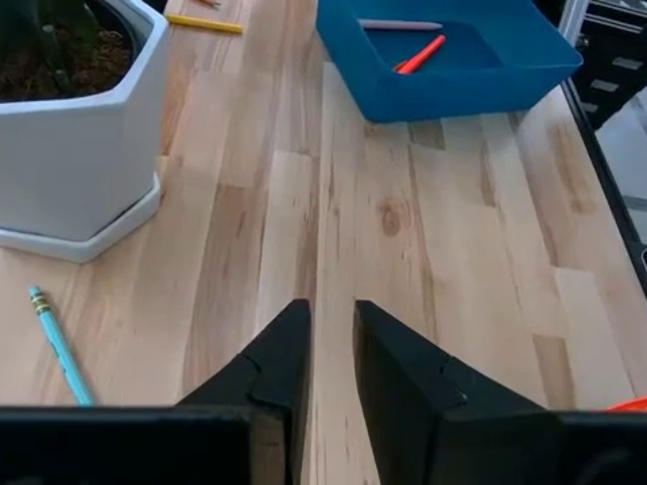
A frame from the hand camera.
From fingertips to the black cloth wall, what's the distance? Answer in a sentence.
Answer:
The camera can't see the black cloth wall from here.
Find a teal pencil and give the pixel.
Answer:
(64, 360)
